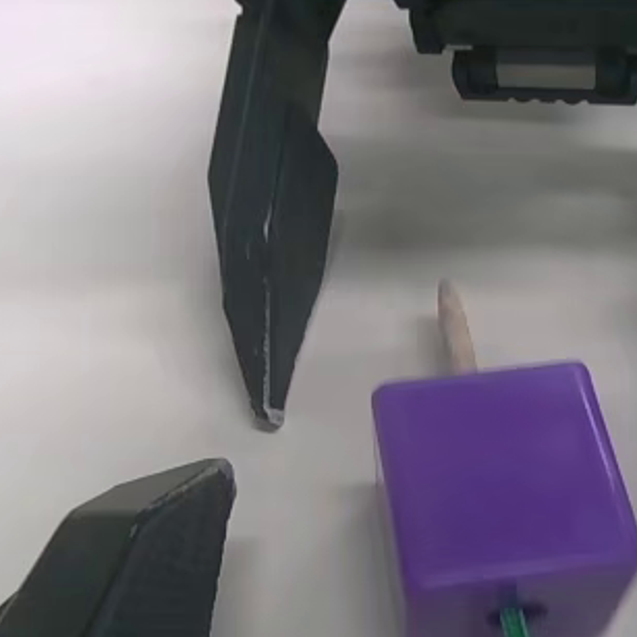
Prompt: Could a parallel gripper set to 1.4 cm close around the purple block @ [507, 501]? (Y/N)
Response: N

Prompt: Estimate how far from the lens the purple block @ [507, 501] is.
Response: Around 9.7 cm

